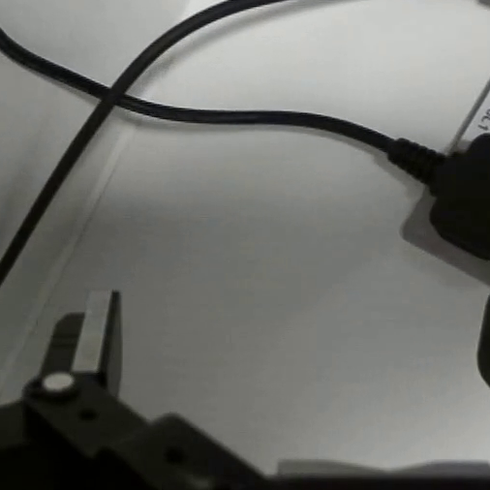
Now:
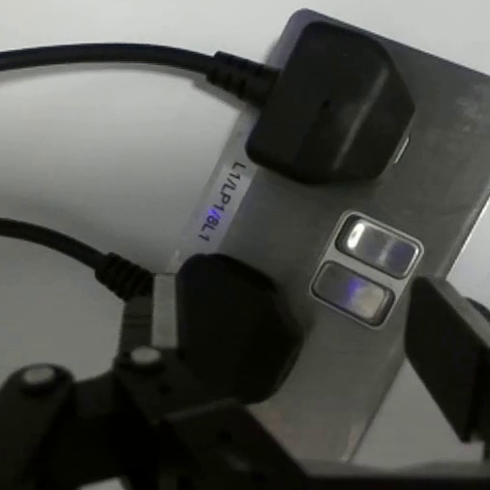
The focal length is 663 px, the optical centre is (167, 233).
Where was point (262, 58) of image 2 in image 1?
out of view
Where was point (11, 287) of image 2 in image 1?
[305, 172]
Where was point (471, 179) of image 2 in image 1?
out of view
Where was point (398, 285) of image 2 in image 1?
out of view
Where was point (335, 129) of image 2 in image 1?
out of view
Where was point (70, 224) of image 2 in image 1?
[360, 120]
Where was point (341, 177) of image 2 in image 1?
out of view
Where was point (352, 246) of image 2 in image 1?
out of view
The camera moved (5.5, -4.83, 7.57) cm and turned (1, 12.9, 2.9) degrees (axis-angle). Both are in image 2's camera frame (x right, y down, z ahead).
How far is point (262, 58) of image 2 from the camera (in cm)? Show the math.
Match in image 1: out of view, so can't triangulate
Estimated depth ≈ 23.9 cm
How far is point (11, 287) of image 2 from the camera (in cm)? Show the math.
Match in image 1: (305, 172)
Lens distortion: small
Corrected for the turn = (305, 172) rotated by (-1, -12.9, -2.9) degrees = (151, 182)
Parallax in x = 151 - 11 = 140 px
Pixels from centre = 151 - 167 = -16 px
Depth = (focal length · move right - pixels from centre · move ahead) / parallax = (663 · 5.5 - (-16) · 7.57) / 140 = (3646.5 - (-121.12)) / 140 = 3767.62 / 140 = 26.9 cm
